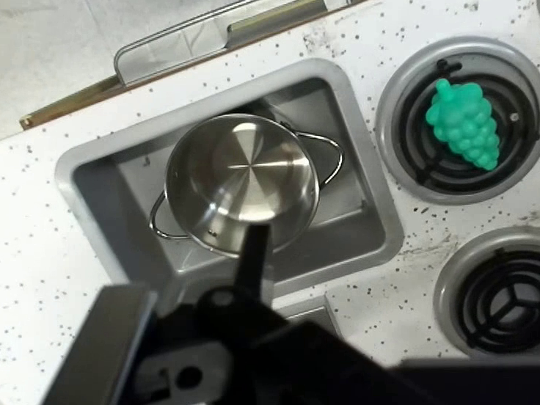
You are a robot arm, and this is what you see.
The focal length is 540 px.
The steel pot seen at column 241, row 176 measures 129mm across.
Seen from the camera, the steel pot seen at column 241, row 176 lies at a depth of 462mm.
